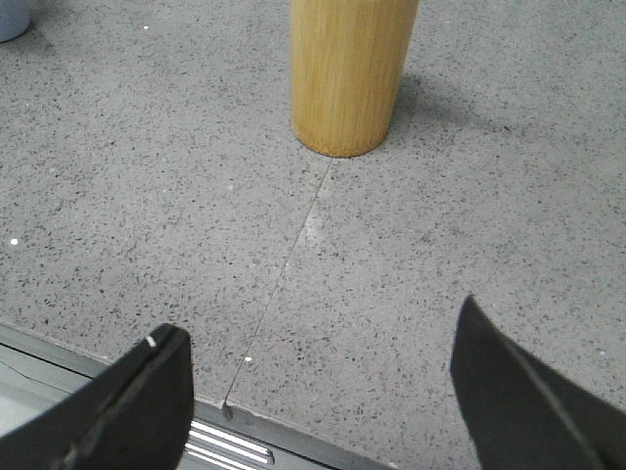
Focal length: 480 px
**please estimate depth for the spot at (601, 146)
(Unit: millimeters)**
About 387 millimetres

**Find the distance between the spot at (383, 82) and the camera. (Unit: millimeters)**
About 319 millimetres

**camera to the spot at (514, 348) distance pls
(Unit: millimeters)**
About 94 millimetres

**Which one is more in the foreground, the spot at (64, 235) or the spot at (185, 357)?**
The spot at (185, 357)

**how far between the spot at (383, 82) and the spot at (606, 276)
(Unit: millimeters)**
About 195 millimetres

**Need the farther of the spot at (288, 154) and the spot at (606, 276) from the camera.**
The spot at (288, 154)

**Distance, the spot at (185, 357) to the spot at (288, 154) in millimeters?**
About 278 millimetres

